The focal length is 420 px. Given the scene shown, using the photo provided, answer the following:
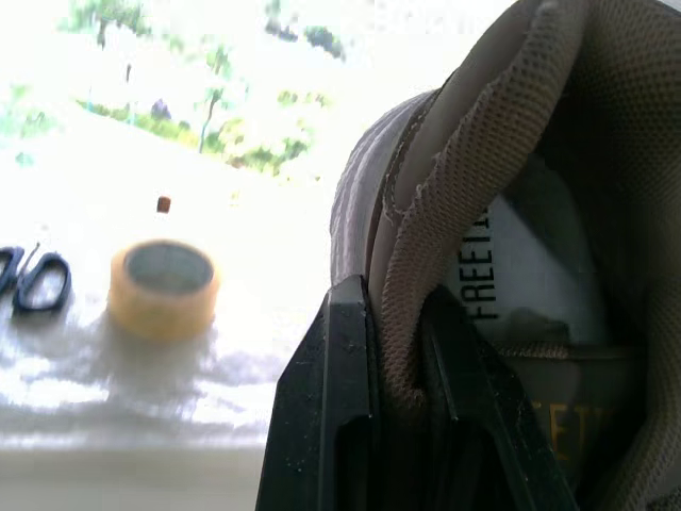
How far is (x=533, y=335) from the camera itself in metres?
0.103

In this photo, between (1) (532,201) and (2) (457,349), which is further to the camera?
(1) (532,201)

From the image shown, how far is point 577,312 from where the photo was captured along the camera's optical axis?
0.355 feet

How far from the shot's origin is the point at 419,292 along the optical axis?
2.81 inches

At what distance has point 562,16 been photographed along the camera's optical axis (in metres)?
0.060

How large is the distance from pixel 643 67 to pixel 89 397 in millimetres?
362

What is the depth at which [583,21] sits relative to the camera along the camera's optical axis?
0.209 ft

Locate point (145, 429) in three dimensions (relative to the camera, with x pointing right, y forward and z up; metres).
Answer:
(-0.143, 0.305, -0.126)

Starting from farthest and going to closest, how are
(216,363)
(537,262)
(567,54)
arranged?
(216,363)
(537,262)
(567,54)

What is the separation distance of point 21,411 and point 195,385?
0.381ft

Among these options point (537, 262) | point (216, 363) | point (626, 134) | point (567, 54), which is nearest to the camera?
point (567, 54)

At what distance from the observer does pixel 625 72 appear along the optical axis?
0.071m

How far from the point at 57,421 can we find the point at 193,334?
119 mm

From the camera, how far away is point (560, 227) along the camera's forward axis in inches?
4.63

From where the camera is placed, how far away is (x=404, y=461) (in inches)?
2.66

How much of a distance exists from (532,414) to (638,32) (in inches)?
2.49

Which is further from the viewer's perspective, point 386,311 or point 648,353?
point 648,353

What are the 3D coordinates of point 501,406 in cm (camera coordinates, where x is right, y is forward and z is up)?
(2.3, 6.0, -2.2)

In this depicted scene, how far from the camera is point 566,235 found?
0.384ft

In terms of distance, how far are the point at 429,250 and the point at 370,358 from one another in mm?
20

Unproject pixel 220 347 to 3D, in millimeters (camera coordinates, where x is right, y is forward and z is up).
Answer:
(-110, 384, -83)

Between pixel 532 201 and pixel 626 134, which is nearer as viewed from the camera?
pixel 626 134

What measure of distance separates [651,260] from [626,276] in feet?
0.033
